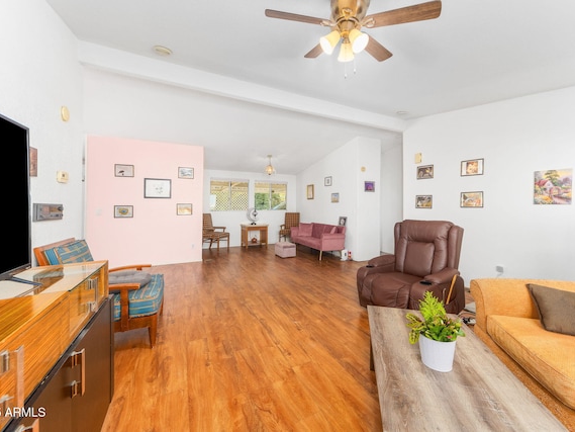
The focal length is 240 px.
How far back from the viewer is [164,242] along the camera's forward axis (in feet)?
16.6

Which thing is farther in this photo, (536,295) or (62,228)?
(62,228)

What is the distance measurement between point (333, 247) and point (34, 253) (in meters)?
4.80

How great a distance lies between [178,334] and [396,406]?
2056 mm

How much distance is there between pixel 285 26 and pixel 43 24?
1.92 m

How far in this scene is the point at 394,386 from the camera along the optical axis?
3.45ft

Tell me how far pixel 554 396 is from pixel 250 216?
678cm

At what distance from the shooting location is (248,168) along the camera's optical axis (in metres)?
7.13

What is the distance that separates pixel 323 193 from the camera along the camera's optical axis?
6.59 meters

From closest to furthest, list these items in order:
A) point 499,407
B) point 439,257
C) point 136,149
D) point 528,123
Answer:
1. point 499,407
2. point 439,257
3. point 528,123
4. point 136,149

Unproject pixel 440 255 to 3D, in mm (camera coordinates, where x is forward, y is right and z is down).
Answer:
(2608, 1728, 445)

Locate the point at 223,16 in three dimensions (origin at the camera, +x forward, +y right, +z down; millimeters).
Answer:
(2064, -542, -1714)

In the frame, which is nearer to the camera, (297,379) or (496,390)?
(496,390)

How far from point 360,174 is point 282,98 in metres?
2.68

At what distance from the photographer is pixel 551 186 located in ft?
9.81

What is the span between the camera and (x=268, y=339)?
2.21 meters

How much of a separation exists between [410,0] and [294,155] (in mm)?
4573

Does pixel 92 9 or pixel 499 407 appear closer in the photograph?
pixel 499 407

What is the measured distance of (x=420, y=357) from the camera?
1247 millimetres

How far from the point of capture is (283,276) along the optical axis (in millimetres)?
4216

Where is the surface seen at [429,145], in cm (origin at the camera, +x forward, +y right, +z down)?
(418, 258, -128)

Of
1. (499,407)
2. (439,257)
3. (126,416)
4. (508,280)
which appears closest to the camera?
(499,407)

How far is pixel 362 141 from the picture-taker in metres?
5.39
